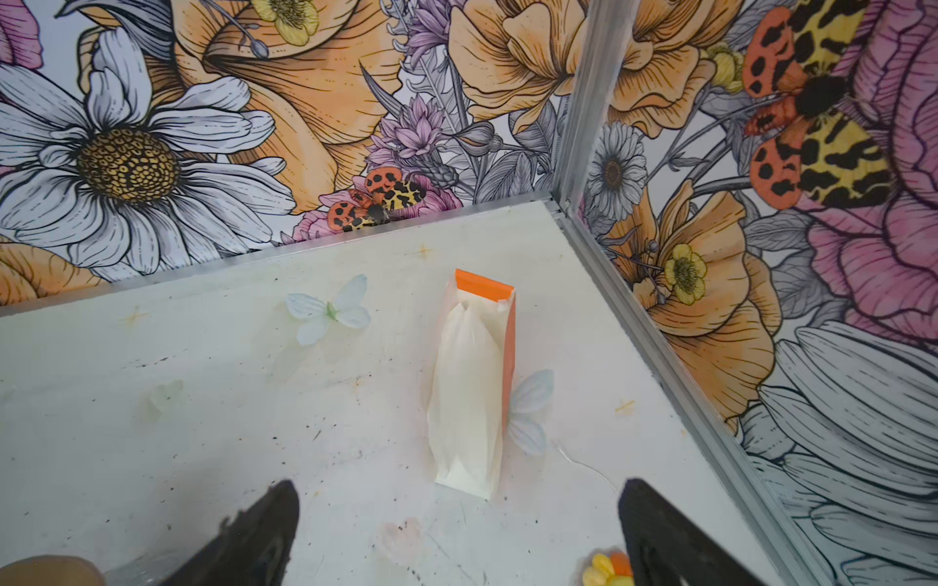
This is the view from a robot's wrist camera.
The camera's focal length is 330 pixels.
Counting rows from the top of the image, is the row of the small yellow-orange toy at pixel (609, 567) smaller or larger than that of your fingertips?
larger
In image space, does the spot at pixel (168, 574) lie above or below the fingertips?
below
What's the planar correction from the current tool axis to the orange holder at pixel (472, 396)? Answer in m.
0.012 right; 0.079 down
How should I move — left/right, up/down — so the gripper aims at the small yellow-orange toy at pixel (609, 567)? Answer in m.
0.119 right; 0.195 down
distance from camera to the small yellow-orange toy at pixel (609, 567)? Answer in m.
0.255
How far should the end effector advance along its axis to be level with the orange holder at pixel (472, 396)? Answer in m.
0.132
